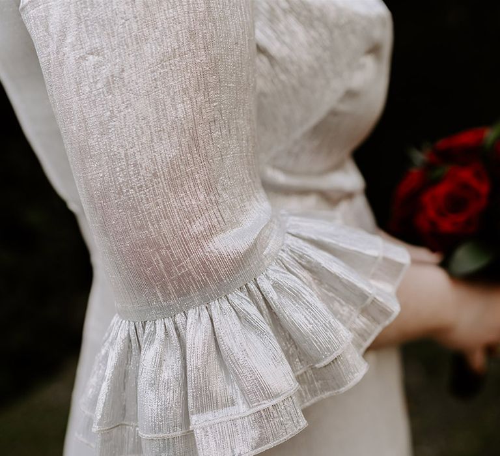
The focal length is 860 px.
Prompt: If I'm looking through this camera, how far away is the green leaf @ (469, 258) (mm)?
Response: roughly 701 mm

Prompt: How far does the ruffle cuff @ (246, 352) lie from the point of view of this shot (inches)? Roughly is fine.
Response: roughly 21 in

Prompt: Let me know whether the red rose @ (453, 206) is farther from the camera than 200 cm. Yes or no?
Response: no

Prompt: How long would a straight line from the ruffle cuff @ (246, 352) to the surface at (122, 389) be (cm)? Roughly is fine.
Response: roughly 9 cm

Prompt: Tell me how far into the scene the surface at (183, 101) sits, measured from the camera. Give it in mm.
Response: roughly 510 mm

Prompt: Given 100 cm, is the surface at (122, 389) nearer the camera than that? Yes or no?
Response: yes

